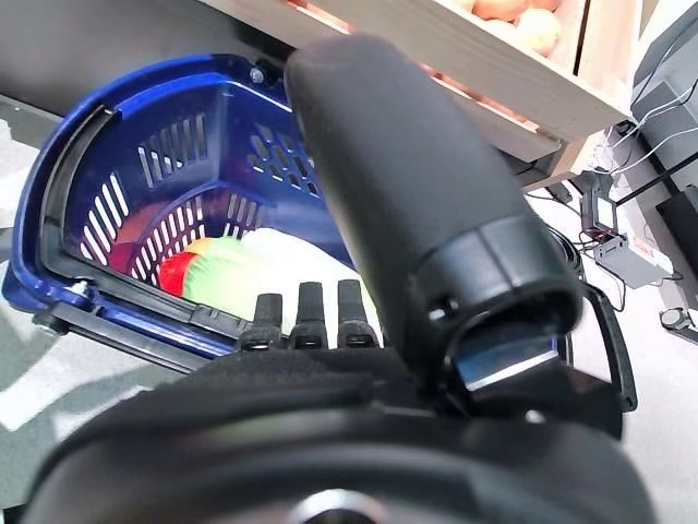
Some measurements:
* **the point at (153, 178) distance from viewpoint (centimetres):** 34.1
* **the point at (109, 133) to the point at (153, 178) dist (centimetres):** 7.6
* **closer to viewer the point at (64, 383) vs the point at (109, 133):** point at (109, 133)
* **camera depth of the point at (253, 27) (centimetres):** 33.7
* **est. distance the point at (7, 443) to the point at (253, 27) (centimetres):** 55.1
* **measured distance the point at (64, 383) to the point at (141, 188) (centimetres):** 29.6
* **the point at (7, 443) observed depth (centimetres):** 37.6
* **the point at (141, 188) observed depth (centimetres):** 33.1
